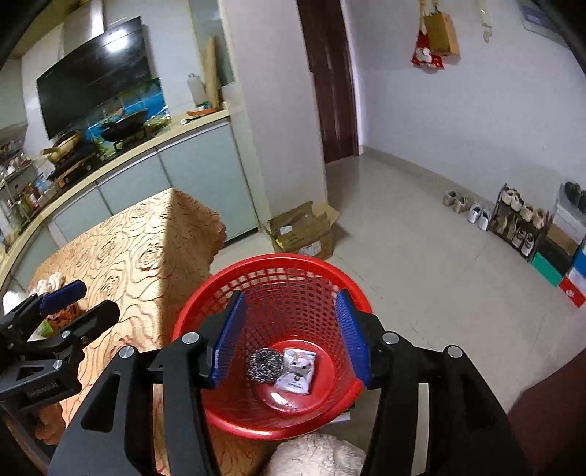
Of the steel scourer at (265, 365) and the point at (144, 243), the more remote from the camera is the point at (144, 243).
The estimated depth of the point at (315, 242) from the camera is 42 inches.
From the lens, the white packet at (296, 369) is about 12 inches away.
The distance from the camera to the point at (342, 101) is 71 inches.
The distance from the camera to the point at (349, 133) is 80 inches.
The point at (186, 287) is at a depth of 13 inches.
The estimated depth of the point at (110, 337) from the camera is 8 inches.
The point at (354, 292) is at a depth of 8 inches.
